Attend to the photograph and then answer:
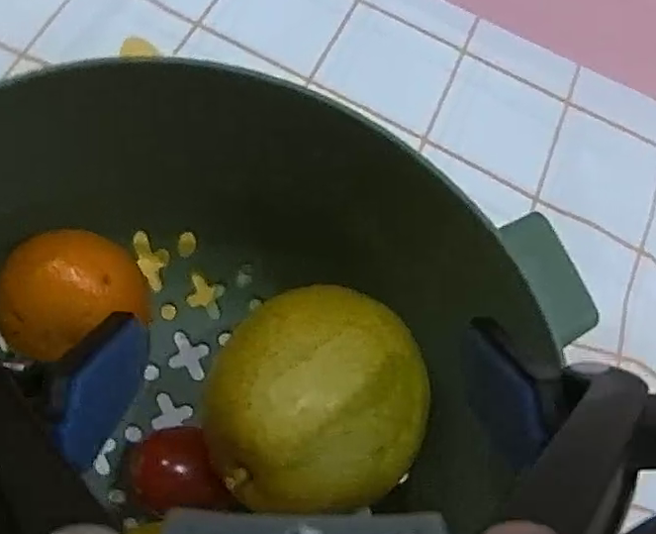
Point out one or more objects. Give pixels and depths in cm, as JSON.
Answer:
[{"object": "dark green colander bowl", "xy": [316, 132], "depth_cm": 18.3}, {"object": "large yellow-green citrus", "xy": [318, 399], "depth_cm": 17.6}, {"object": "red cherry tomato", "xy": [171, 469], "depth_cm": 19.6}, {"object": "cloth", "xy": [415, 102], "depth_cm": 28.1}]

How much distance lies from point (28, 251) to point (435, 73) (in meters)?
0.173

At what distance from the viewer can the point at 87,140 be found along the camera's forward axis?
0.184 m

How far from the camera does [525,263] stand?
176 mm

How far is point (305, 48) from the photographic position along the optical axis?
28.0 cm

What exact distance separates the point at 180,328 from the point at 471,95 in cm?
14.6

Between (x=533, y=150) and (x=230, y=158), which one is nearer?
(x=230, y=158)

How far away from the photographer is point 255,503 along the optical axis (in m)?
0.178

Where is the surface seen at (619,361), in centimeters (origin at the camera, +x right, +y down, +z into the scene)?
(10.6, 3.7, 25.7)

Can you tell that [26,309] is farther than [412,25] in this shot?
No

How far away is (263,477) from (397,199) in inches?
3.00

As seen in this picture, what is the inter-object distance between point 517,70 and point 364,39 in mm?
67

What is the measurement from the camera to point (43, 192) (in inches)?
7.57

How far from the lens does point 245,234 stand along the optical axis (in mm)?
227

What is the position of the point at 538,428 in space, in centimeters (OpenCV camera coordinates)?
(3.0, 2.4, 10.2)

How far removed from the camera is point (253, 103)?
0.179 metres

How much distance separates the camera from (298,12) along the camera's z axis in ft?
0.939

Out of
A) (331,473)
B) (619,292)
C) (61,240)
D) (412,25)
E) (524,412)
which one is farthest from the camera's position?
(412,25)
